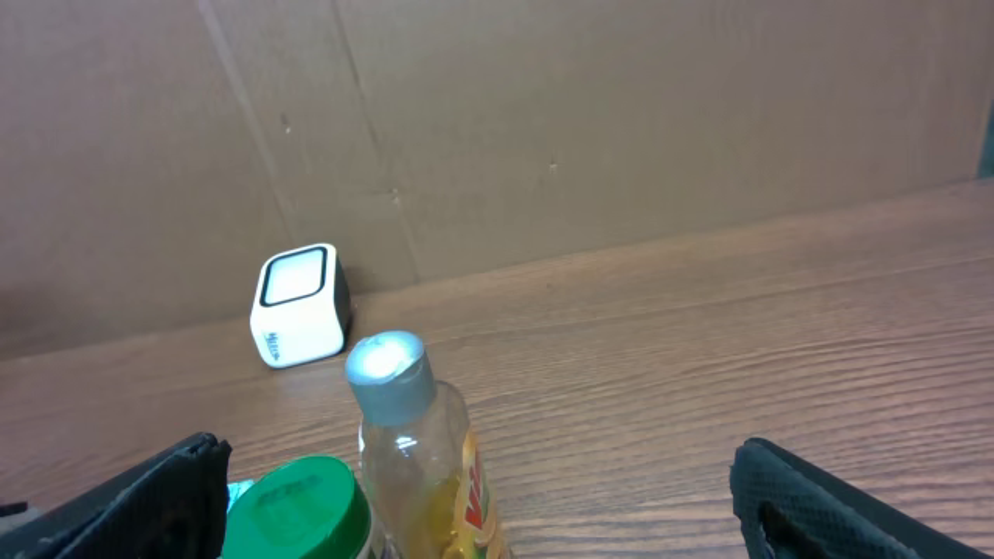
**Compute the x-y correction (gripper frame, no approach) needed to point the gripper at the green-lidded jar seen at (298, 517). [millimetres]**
91 to the left; 128 down

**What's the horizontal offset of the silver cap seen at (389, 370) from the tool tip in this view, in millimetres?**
38 to the left

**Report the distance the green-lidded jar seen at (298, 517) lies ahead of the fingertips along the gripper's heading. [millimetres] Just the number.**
93

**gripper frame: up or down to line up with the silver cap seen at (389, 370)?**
down

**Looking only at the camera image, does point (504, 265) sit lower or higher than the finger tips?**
higher

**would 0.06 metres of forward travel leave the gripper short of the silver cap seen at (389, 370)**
yes

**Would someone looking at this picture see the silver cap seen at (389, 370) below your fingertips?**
no

